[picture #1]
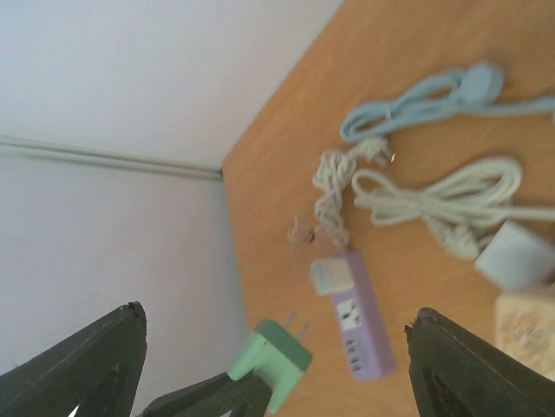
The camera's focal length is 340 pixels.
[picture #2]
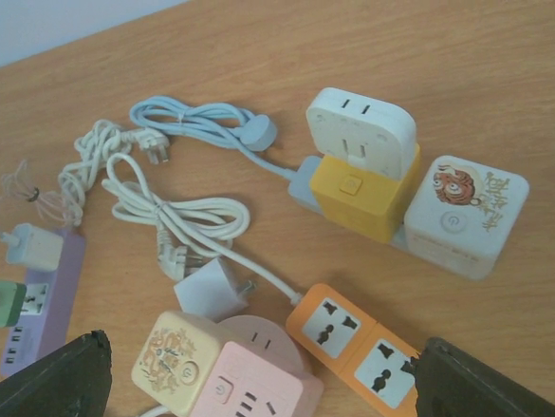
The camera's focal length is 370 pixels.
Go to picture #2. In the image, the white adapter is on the right.
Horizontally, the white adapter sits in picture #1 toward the right.
